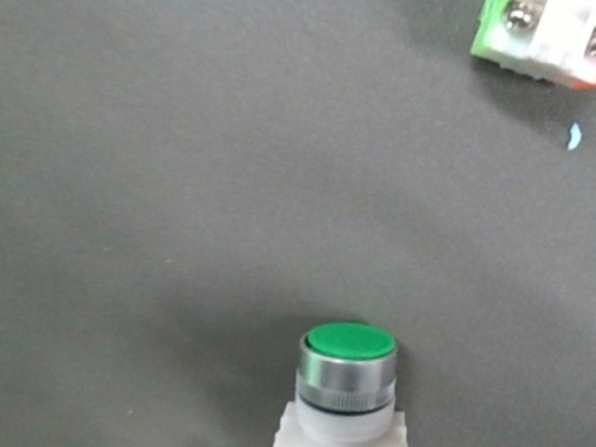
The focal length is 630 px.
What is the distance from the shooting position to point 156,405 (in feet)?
0.643

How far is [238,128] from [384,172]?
0.042 metres

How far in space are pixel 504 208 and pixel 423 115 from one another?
0.112ft

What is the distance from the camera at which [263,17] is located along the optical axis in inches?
6.74

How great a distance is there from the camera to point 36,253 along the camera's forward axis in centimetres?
19.2

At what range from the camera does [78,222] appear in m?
0.188

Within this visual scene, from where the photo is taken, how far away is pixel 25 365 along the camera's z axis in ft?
0.652

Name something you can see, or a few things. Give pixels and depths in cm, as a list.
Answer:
- upright whitish green-capped button [342, 434]: 16.1 cm

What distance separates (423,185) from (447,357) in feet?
0.170

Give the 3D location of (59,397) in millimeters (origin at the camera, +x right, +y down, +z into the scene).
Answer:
(-74, 54, 199)

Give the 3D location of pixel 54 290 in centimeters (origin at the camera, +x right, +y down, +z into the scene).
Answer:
(-7.2, 2.0, 19.3)

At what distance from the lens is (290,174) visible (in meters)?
0.178

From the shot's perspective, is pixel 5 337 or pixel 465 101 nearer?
pixel 465 101

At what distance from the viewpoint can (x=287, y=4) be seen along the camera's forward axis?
170mm

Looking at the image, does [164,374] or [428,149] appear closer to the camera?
[428,149]

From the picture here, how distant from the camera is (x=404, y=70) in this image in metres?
0.169

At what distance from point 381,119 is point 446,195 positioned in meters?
0.028
